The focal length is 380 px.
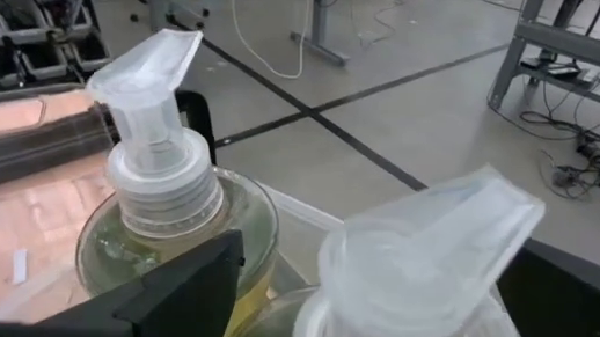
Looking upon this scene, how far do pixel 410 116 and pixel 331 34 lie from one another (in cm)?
115.1

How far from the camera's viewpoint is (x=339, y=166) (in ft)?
5.479

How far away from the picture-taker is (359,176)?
5.342 feet

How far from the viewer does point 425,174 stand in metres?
1.657

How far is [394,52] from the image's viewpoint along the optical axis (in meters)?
2.649

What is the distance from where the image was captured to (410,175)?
1630mm

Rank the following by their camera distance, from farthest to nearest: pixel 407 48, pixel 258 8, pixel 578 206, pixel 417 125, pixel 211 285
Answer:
pixel 258 8 > pixel 407 48 > pixel 417 125 > pixel 578 206 > pixel 211 285

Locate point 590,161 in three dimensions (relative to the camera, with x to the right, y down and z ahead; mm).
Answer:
(1457, -36, 1752)

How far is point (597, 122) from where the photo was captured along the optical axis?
6.620 feet

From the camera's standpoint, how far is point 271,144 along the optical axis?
177.2cm

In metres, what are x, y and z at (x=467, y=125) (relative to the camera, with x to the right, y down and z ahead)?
(0.919, -0.235, 1.985)

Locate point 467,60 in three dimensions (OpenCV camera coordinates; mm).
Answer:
(1209, -777, 2618)

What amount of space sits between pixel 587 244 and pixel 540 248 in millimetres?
1704

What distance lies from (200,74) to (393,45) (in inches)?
55.63

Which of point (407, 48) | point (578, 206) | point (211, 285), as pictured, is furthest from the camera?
point (407, 48)

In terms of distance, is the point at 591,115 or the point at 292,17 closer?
the point at 591,115

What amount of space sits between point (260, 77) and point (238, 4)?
126.0 cm

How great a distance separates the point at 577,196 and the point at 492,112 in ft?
2.288

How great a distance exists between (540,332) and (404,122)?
1.992m

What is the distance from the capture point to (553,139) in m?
1.928

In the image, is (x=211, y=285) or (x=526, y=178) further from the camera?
(x=526, y=178)

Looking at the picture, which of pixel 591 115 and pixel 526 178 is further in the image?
pixel 591 115

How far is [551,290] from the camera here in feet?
0.246
